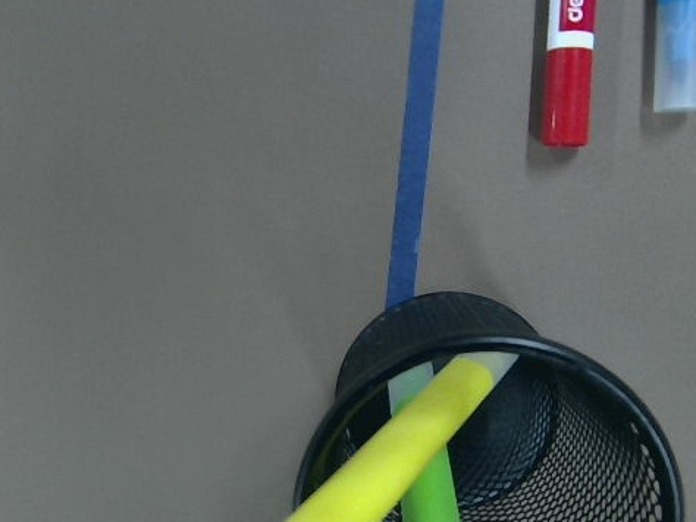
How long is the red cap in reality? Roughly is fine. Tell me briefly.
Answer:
3 cm end to end.
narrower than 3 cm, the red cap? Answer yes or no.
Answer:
yes
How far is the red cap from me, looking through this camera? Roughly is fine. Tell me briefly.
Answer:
Estimated at 23 cm.
